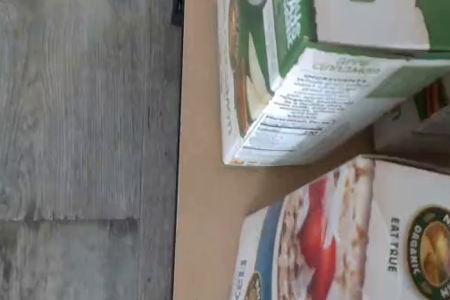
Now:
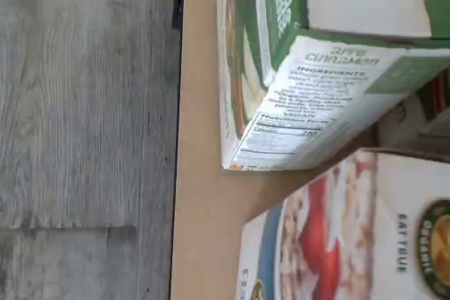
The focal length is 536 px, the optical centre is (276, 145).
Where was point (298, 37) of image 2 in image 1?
[307, 49]
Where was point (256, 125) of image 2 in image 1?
[260, 125]
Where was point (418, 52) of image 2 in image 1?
[417, 62]
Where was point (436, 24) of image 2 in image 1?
[434, 37]
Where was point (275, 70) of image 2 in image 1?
[282, 77]
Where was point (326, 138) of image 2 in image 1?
[325, 137]
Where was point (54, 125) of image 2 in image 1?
[55, 120]
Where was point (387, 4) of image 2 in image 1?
[389, 18]
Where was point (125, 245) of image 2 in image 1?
[126, 236]
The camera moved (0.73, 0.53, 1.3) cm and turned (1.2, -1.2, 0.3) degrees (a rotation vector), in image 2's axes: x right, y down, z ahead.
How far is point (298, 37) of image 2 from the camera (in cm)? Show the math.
Match in image 1: (307, 49)
Lens distortion: small
With the camera's turn undone = (307, 49) rotated by (-1.2, 1.2, -0.3) degrees = (318, 60)
Shift in y = 60 - 37 = 23 px
Pixels from centre = 60 - 145 = -85 px
Depth = (focal length * move down - pixels from centre * move ahead) / shift = (536 * 0.53 - (-85) * 1.3) / 23 = (284.08 - (-110.5)) / 23 = 394.58 / 23 = 17.2 cm
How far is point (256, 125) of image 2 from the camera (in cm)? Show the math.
Match in image 1: (260, 125)
Lens distortion: small
With the camera's turn undone = (260, 125) rotated by (-1.2, 1.2, -0.3) degrees = (271, 136)
Shift in x = 271 - 256 = 15 px
Pixels from centre = 271 - 276 = -5 px
Depth = (focal length * move right - pixels from centre * move ahead) / shift = (536 * 0.73 - (-5) * 1.3) / 15 = (391.28 - (-6.5)) / 15 = 397.78 / 15 = 26.5 cm
